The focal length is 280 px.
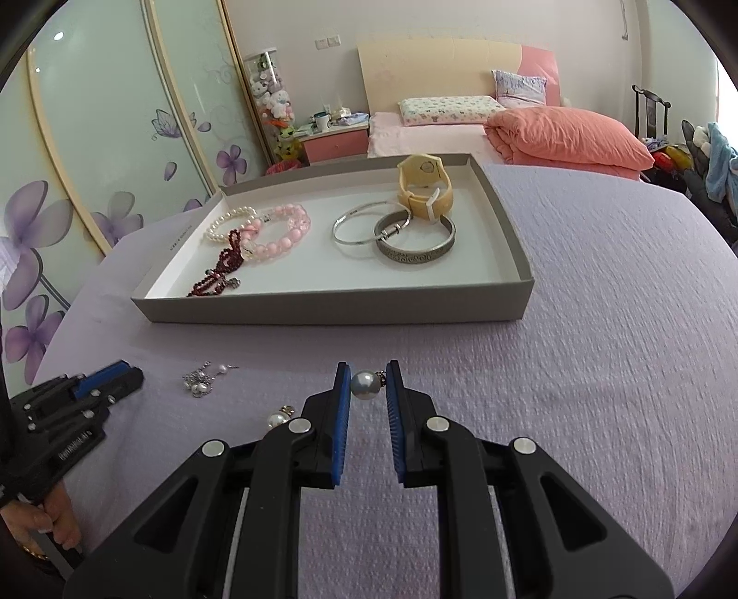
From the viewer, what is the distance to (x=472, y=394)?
13.8cm

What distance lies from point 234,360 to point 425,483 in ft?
0.518

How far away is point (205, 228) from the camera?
307 mm

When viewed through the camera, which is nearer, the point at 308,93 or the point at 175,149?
the point at 175,149

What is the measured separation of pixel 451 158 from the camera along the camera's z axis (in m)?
0.278

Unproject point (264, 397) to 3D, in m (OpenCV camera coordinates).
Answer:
(-0.063, 0.060, 0.157)

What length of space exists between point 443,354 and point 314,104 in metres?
2.203

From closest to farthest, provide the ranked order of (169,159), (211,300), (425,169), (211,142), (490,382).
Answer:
(490,382)
(211,300)
(425,169)
(169,159)
(211,142)

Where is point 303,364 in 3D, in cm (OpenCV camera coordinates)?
(-4.0, 4.0, 16.9)

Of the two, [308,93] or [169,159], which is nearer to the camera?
[169,159]

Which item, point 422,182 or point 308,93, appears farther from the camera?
point 308,93

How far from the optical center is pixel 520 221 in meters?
0.229

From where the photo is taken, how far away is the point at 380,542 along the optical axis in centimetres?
9.5

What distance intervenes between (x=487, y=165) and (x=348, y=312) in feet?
0.942

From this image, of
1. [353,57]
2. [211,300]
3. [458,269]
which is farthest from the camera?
[353,57]

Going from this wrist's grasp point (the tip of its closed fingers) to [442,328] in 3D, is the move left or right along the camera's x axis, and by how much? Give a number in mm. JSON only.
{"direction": "right", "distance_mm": 44}

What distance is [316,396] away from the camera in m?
0.094

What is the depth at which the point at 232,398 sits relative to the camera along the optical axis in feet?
0.522

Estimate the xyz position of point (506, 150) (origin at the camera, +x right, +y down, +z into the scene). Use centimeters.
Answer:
(58.8, -63.6, 99.0)

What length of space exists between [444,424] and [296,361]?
11.6 cm

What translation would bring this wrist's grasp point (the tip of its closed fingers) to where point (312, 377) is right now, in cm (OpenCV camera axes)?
(-3.4, 1.0, 3.3)

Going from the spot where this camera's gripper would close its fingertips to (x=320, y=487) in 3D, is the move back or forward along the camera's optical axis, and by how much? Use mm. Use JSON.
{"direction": "back", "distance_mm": 66}

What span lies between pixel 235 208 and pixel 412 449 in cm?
36.6

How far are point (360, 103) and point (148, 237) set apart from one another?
191.5cm

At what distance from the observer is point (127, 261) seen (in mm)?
346

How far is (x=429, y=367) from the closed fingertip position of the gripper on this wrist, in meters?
0.041

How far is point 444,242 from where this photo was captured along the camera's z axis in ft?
0.677
